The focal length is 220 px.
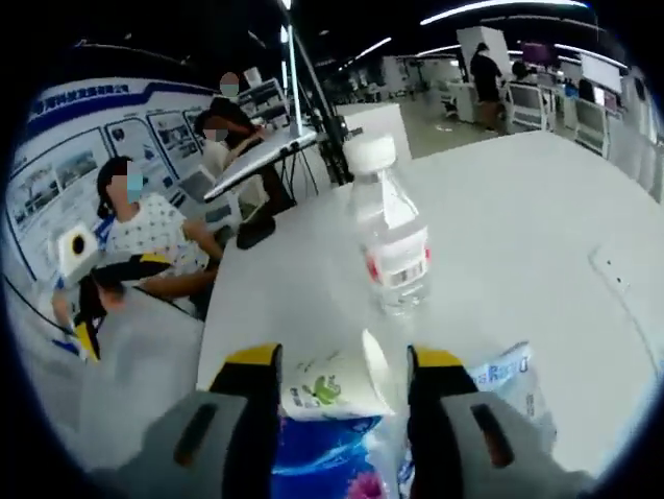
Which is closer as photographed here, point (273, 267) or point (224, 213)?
point (273, 267)

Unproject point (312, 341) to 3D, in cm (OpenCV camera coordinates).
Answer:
(-2.3, 10.3, 22.9)

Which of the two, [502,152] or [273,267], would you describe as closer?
[273,267]

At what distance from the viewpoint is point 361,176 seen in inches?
5.38

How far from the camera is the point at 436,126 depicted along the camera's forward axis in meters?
2.868

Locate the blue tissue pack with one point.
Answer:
(321, 467)

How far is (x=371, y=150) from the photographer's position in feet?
0.380

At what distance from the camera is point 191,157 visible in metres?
2.327

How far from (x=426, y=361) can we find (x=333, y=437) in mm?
116

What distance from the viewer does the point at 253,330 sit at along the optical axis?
0.269 meters

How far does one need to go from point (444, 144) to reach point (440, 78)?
2.576 m

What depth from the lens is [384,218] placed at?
137 mm

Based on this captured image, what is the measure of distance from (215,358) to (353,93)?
212.35 inches

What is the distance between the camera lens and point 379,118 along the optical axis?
1.550m

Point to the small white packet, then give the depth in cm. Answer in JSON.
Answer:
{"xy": [335, 387], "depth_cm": 12.7}

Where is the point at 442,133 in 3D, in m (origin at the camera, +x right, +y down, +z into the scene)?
(1.615, -1.728, 2.592)

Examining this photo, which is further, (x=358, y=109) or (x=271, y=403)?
(x=358, y=109)

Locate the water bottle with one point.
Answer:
[392,241]

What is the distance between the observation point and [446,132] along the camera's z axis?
2587 millimetres

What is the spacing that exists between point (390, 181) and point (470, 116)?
392.4cm
